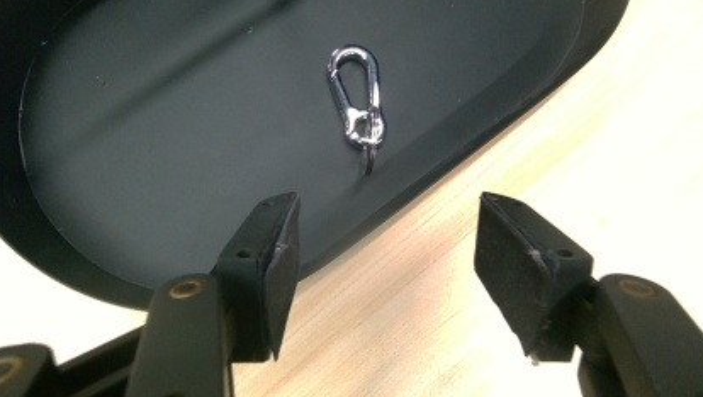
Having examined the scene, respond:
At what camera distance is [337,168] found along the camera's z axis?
6.64 inches

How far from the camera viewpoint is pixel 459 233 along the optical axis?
0.575 ft

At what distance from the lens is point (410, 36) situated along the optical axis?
0.180 metres

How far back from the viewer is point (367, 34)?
6.96 inches

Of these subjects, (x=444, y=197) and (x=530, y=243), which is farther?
(x=444, y=197)

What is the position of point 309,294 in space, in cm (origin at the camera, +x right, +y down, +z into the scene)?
(-1.8, 4.2, 16.2)

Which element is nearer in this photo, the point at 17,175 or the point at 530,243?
the point at 530,243

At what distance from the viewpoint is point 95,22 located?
15.8 cm

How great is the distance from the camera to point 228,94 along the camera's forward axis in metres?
0.164

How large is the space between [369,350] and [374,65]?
132 mm

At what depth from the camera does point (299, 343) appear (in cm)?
16.0

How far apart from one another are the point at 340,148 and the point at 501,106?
0.280 ft

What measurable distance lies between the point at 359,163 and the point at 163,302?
0.118 metres

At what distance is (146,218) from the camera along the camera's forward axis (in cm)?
15.5

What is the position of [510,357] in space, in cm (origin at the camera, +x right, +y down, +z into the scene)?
(7.5, 7.5, 17.4)

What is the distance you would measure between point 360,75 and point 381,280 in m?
0.096

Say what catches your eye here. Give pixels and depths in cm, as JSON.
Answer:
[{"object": "small silver carabiner clip", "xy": [359, 95], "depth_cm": 17.4}]
